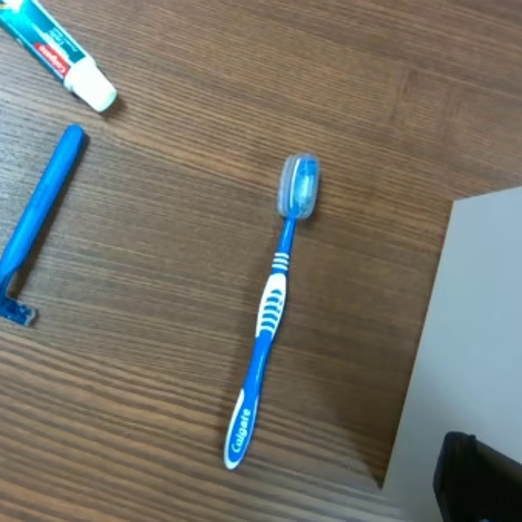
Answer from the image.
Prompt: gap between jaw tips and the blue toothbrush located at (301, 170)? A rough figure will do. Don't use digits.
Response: twenty-one centimetres

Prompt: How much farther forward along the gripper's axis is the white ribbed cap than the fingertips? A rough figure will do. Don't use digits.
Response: twenty-two centimetres

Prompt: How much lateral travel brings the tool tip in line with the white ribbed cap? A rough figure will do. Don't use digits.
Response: six centimetres left

